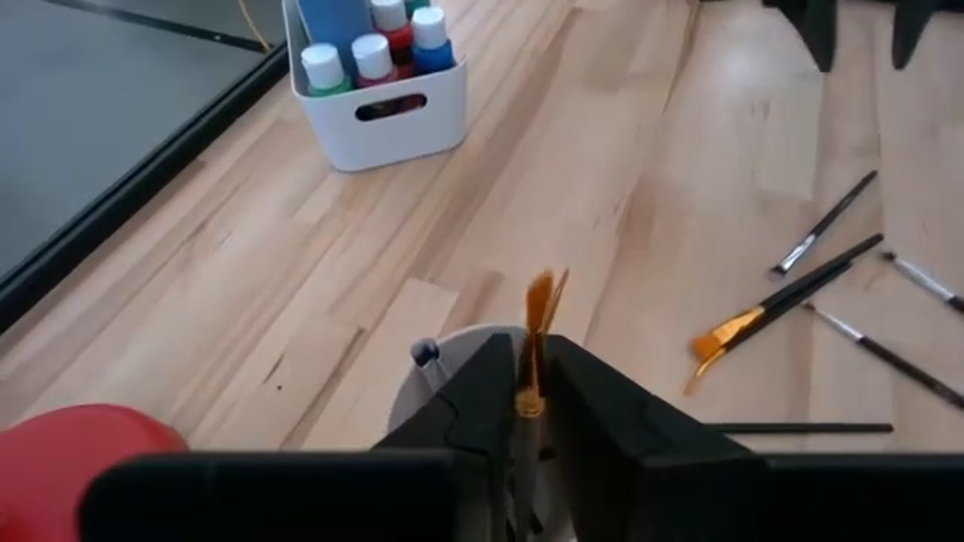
left or right the brush at (919, 277) = Right.
gripper lateral delta to the thin paintbrush at (777, 271) = 0.20 meters right.
the thin paintbrush at (777, 271) z distance from camera = 0.35 meters.
end effector to the brush at (919, 277) axial = 0.23 meters.
